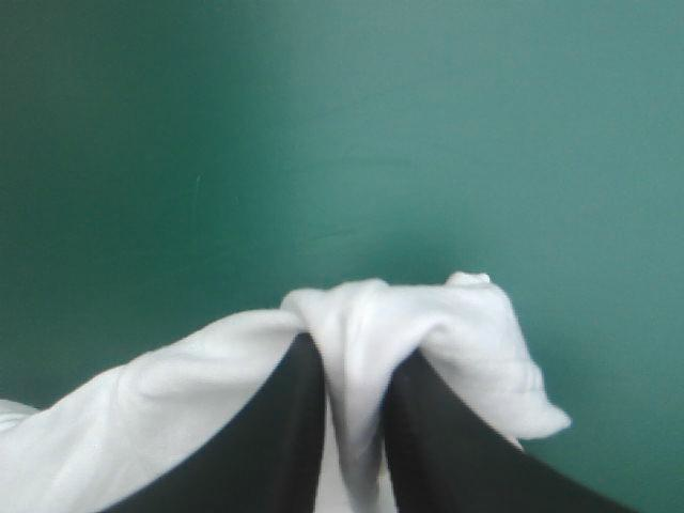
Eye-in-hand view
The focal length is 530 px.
The alignment correction needed for the T-shirt at <374, 322> in the gripper's frame is 0.5 cm right and 1.8 cm up.
